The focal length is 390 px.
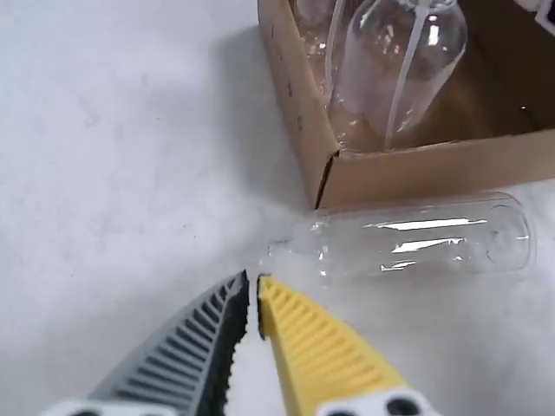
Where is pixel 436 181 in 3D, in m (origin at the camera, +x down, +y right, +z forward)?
(-0.013, 0.076, 0.189)

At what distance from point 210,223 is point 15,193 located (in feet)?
0.308

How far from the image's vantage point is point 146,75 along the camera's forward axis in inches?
9.17

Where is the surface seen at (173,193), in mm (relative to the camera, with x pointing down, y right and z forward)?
(-8, -52, 195)

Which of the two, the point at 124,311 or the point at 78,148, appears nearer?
the point at 124,311

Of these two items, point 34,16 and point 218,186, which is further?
point 34,16

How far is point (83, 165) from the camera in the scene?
19.8 cm

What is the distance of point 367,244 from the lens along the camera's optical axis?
189 mm

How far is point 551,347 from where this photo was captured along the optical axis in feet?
0.566

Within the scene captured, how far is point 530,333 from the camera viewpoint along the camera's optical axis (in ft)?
0.575

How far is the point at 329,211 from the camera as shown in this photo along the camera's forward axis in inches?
7.71

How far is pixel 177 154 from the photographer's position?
0.206m

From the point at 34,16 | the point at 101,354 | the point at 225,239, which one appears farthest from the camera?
the point at 34,16

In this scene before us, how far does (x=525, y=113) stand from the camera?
0.767 feet

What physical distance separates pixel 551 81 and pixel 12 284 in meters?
0.288

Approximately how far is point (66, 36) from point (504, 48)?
273 mm

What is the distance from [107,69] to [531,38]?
0.248 m
